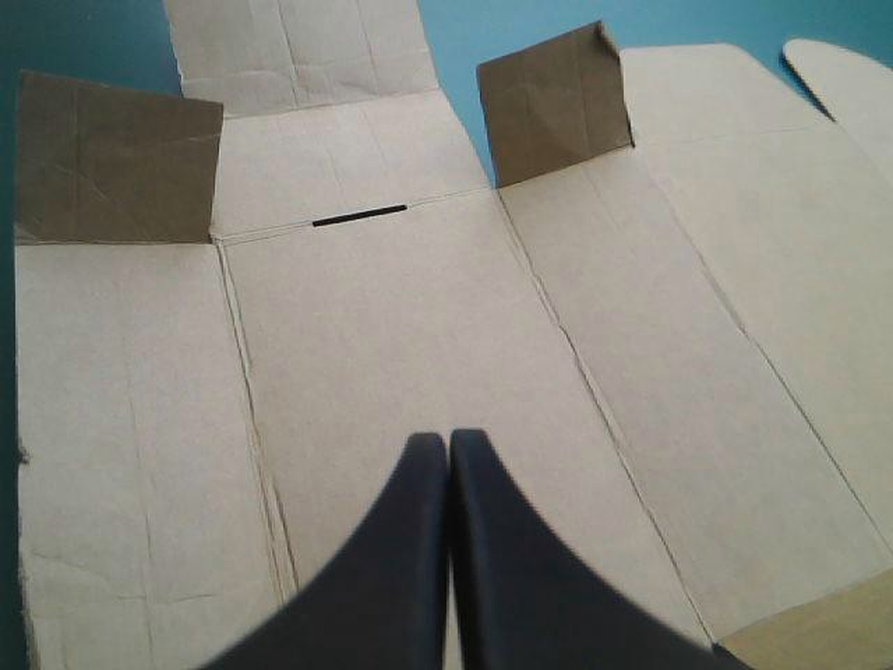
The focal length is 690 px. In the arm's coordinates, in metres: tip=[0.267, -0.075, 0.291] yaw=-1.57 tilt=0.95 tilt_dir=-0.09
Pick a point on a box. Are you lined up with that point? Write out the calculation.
Box: pixel (363, 349)
Spot straight below the gripper: (389, 650)
Offset right in the picture ≈ -0.018 m
Offset up in the picture ≈ 0.147 m
Picture right, in the arm's axes = (cos(yaw), sin(yaw)) = (cos(-1.57), sin(-1.57)) = (0.001, -1.000)
Picture up, in the arm's axes = (-sin(yaw), cos(yaw)) = (1.000, 0.001)
Move = offset right · picture right + offset up · picture up = -0.018 · (0.001, -1.000) + 0.147 · (1.000, 0.001) = (0.147, 0.018) m
New position = tip + move = (0.267, -0.075) + (0.147, 0.018) = (0.414, -0.057) m
Length of the move = √(0.147² + 0.018²) = 0.148 m
Lined up (within 0.02 m)? 0.148 ≥ 0.02, so no
